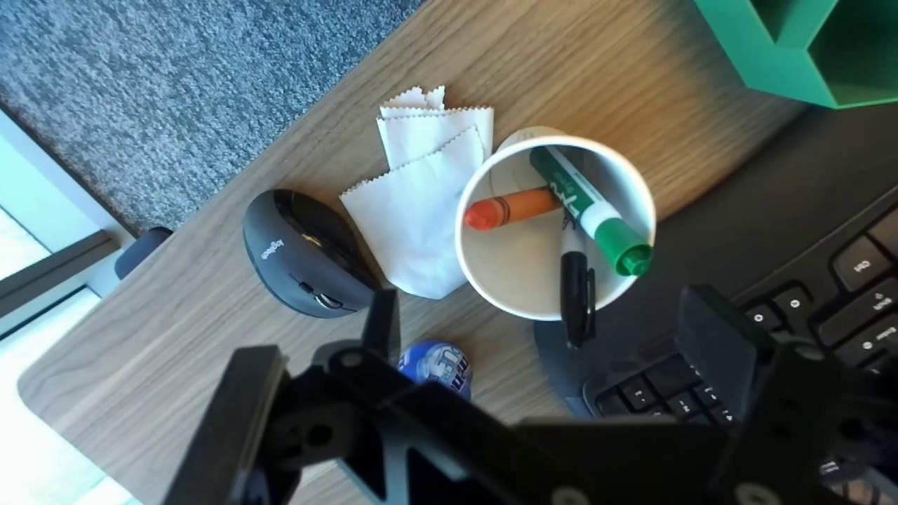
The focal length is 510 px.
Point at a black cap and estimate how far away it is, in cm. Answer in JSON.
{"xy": [576, 294], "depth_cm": 24.4}
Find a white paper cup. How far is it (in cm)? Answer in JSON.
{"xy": [491, 287], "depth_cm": 25.8}
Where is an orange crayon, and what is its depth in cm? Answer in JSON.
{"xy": [515, 207], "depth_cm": 25.4}
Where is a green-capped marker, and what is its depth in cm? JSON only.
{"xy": [582, 196], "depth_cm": 25.3}
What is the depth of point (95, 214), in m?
1.20
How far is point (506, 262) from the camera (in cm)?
28.3
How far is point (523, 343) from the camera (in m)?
0.39
